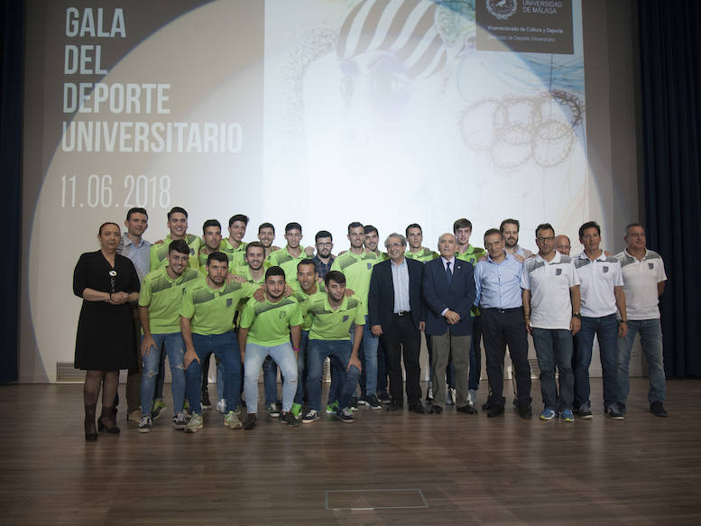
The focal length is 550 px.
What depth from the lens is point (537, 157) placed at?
635cm

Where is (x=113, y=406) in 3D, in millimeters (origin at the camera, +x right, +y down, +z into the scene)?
(-1567, 948, 3676)

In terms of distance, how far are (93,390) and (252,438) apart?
1052 mm

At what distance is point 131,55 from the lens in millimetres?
6199

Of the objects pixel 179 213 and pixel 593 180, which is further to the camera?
pixel 593 180

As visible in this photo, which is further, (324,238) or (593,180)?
(593,180)

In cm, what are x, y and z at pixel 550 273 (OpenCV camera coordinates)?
(148, 8, 409)

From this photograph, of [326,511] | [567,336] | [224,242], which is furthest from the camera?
[224,242]

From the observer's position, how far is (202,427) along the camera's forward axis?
3.85 m

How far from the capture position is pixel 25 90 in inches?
245

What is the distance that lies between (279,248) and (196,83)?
245cm

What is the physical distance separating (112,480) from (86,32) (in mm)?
5374

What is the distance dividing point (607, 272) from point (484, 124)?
2.73m

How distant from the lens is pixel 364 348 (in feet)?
15.2

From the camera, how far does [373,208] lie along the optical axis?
6.16 metres

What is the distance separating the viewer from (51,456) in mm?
3103

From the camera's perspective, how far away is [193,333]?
3895mm

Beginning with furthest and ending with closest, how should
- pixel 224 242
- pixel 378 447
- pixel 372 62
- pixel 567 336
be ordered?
pixel 372 62 → pixel 224 242 → pixel 567 336 → pixel 378 447

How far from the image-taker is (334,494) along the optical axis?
2453 mm

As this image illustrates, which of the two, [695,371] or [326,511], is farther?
[695,371]

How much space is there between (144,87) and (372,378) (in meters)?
4.12

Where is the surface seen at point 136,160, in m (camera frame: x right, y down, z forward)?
(-2.36, -1.14, 6.14)

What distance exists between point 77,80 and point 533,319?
17.9ft
